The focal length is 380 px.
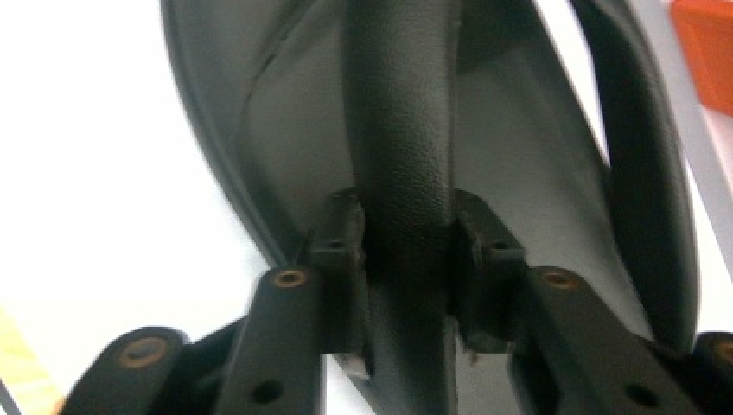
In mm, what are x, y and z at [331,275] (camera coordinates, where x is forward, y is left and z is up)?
(76, 7, -14)

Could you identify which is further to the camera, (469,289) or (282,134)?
(282,134)

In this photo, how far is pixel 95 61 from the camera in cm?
12.9

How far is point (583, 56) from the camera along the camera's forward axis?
120mm

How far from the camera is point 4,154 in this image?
5.12 inches

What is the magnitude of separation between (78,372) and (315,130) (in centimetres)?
12.8

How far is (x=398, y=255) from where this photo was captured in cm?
9.3

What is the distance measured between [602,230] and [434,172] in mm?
80

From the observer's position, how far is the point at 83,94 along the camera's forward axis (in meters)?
0.13

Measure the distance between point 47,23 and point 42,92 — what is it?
0.076 ft

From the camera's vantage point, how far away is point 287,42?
11.1cm

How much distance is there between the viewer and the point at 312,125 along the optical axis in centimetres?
11.9

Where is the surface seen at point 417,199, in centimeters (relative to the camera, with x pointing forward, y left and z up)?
(9.0, -1.2, 0.2)

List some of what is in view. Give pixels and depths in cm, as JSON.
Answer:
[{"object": "rounded strap", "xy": [400, 130], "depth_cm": 8.7}]

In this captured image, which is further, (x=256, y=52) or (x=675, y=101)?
(x=675, y=101)

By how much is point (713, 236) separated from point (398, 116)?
5.83 inches

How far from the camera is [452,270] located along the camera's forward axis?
0.09m

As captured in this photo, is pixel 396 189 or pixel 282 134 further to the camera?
pixel 282 134
